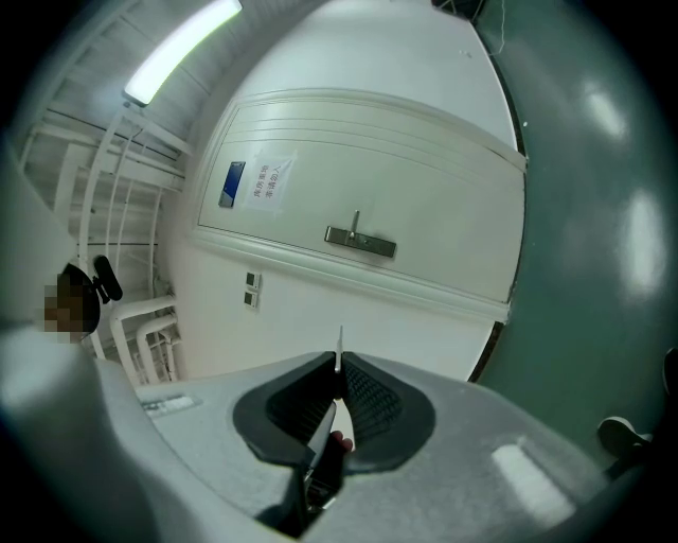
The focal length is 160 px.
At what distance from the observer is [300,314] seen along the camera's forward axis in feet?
2.48

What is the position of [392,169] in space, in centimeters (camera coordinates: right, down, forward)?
(24.7, -48.1, 66.1)

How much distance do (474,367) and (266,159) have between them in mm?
1669

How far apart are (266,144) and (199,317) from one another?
1129 millimetres

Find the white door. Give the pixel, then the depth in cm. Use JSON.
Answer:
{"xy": [402, 202], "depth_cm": 67.4}

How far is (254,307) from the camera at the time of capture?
77.5 centimetres

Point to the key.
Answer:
(339, 349)

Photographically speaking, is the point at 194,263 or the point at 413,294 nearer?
the point at 413,294

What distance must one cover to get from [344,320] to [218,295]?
2.406 ft

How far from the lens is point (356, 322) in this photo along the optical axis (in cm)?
73.7

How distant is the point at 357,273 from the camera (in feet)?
2.33

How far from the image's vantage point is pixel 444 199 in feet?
2.14

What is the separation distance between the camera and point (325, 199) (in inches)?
27.72

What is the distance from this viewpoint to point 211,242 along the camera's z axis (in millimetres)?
765

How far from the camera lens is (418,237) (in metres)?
0.68

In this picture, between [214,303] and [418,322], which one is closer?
[418,322]

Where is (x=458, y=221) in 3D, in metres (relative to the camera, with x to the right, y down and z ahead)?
(0.573, -0.243, 0.656)

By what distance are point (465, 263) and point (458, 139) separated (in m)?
0.68
